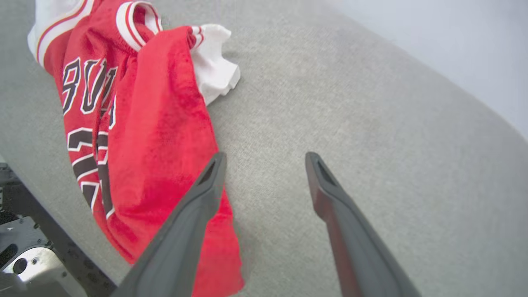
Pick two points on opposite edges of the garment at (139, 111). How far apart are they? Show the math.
Physical span ≈ 19.5 cm
Opposite edges: (65, 138), (240, 75)
Apparent span = √((240 − 65)² + (138 − 75)²) = 186 px
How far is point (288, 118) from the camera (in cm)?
24.3
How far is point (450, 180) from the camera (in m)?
0.247
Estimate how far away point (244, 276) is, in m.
0.191
